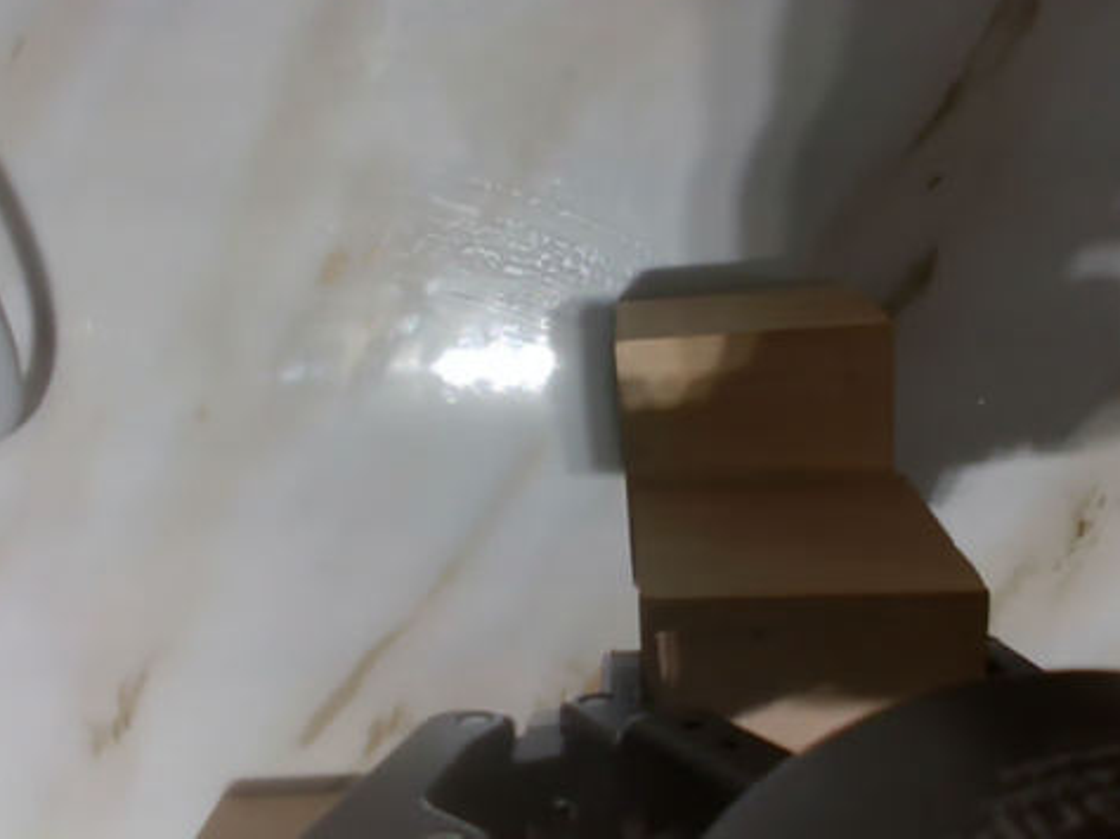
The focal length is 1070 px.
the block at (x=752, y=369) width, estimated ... 59 mm
